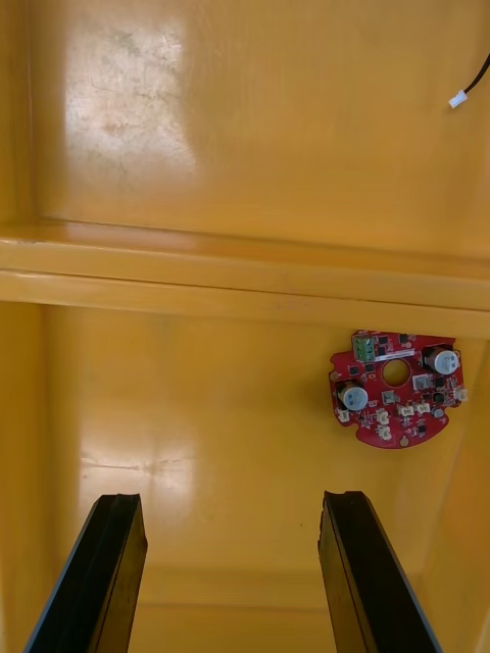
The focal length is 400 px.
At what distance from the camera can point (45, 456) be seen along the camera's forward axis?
0.924 feet

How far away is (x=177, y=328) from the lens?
0.869ft

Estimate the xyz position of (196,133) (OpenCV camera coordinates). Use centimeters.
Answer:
(-2.3, -10.7, 23.3)

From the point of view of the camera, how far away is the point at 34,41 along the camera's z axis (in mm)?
218

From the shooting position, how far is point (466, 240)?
0.256 meters

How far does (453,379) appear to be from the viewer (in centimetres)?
27.0

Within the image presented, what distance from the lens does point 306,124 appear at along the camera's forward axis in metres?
0.234

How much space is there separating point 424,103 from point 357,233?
82 mm

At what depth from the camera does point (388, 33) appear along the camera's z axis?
22.2 centimetres

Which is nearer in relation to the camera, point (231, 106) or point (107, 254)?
point (107, 254)

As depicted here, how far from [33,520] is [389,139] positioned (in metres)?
0.341

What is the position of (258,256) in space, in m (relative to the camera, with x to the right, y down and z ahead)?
(0.012, -0.031, 0.206)

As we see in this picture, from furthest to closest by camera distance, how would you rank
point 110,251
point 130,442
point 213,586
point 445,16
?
point 213,586 → point 130,442 → point 445,16 → point 110,251

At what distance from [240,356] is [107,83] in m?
0.182

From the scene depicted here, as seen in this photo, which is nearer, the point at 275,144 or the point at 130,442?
the point at 275,144

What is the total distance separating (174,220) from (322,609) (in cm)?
33.8

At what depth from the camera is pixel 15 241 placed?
0.185 meters

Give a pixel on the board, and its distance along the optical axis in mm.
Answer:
(396, 388), 272 mm
